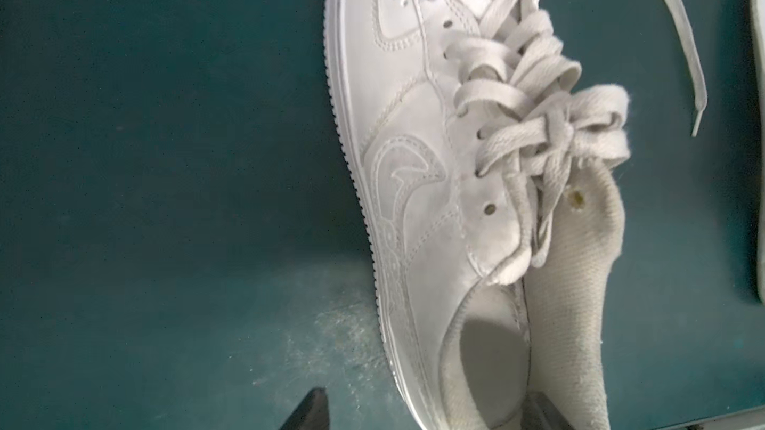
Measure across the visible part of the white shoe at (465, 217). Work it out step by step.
Real size ≈ 9.6 cm
Edges: (369, 238), (615, 185)
Apparent size = √((615 − 369)² + (238 − 185)²) = 252 px
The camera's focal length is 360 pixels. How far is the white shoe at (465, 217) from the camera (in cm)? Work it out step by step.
Distance from the camera = focal length × real size ÷ apparent size = 360 × 9.6 ÷ 252 = 13.7 cm
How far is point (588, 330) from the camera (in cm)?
12.2
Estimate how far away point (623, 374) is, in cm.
25.4
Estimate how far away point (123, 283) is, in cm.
16.6
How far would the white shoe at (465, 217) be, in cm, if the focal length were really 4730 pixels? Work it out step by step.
Distance from the camera = focal length × real size ÷ apparent size = 4730 × 9.6 ÷ 252 = 180.2 cm
